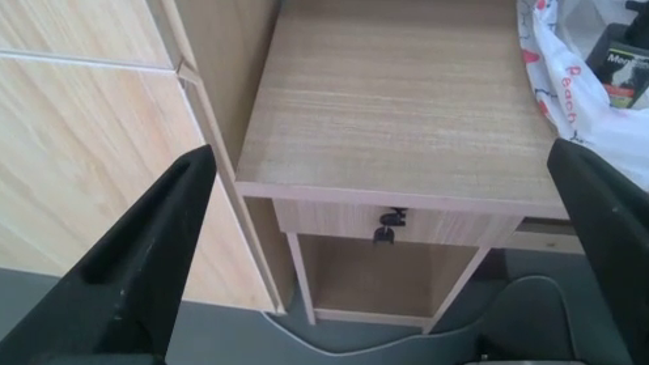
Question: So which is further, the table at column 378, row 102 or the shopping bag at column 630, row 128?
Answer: the table

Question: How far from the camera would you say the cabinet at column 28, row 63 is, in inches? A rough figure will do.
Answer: 16 inches

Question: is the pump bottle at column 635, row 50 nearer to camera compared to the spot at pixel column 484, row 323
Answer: yes

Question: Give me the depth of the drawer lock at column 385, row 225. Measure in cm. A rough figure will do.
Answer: 48 centimetres

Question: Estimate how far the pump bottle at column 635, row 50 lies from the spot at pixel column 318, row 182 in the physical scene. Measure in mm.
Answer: 339 millimetres

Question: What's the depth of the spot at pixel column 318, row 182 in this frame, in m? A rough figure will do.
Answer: 0.44 metres

